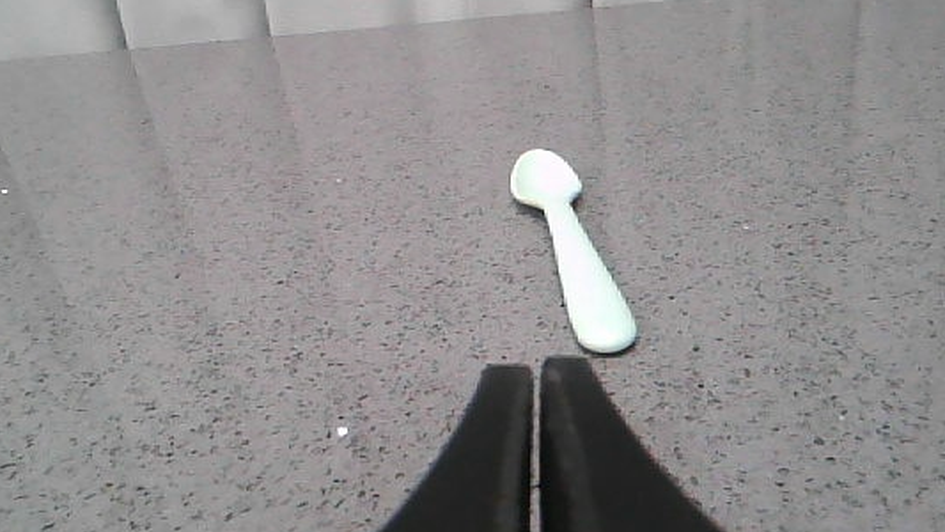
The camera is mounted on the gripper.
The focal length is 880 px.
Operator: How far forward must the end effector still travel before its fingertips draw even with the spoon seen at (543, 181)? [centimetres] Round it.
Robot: 29
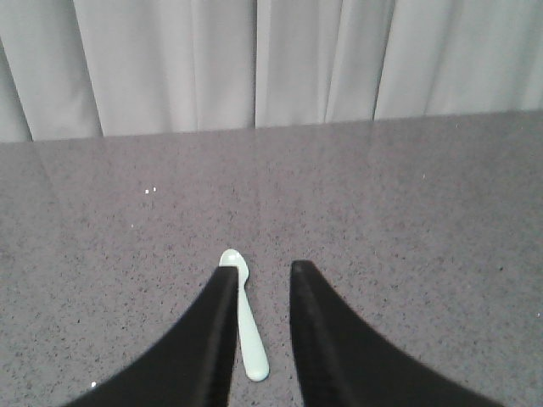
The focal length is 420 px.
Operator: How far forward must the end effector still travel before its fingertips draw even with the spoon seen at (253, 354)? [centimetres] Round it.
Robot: 21
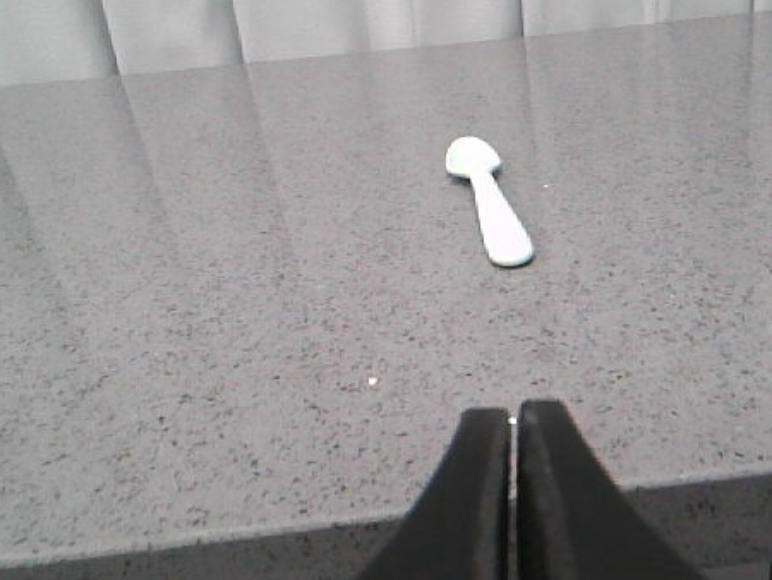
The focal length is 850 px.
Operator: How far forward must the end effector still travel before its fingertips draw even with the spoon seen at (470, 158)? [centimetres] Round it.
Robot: 39
